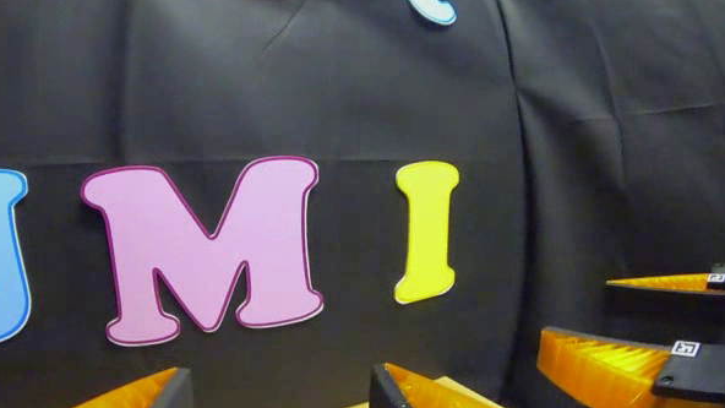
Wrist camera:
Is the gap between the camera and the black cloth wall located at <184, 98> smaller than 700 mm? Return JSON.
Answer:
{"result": true}
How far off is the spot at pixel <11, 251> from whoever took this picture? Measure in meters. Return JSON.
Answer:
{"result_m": 0.405}
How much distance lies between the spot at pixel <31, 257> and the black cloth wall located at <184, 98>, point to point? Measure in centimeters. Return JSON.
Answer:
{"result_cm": 38.0}
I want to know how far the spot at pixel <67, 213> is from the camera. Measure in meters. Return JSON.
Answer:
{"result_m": 0.460}
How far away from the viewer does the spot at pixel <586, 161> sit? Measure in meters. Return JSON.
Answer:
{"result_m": 0.861}
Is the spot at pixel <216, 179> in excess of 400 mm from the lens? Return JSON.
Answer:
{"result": true}
